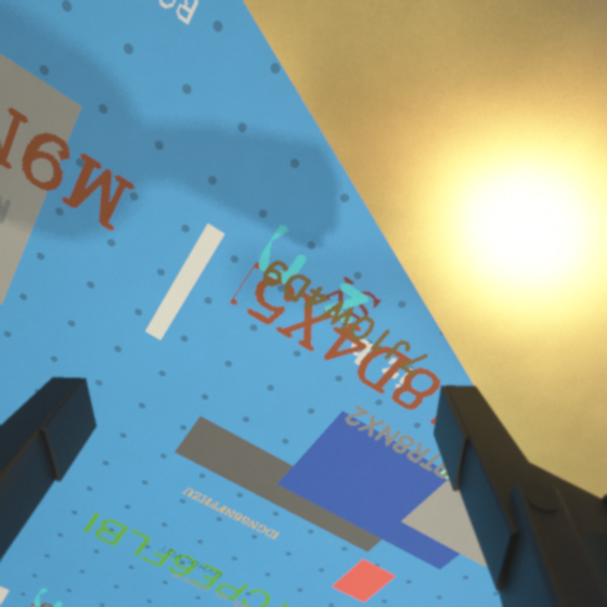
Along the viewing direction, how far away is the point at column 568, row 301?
roughly 16.7cm
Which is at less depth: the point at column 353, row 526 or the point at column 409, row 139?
the point at column 409, row 139
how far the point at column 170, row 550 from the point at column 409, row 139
roughly 22.7cm
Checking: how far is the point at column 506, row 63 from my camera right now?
roughly 13.7cm
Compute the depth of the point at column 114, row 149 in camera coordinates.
roughly 15.4cm
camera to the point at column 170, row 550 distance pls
roughly 23.8cm
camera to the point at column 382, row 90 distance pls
roughly 14.2cm
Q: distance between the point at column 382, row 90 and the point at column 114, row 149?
roughly 9.0cm
